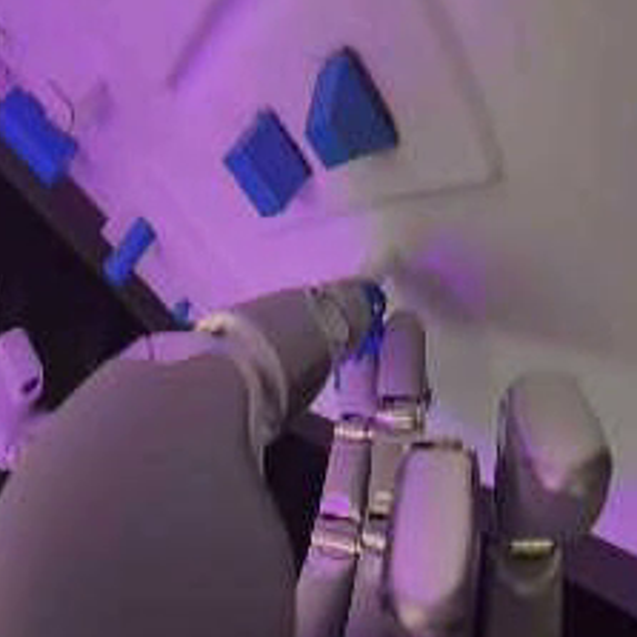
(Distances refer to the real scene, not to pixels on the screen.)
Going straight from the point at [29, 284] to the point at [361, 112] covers 604 millimeters.
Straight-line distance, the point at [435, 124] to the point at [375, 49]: 19 millimeters.
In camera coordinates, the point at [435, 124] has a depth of 91 millimeters.
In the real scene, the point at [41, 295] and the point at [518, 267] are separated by 629 millimeters, point to point.
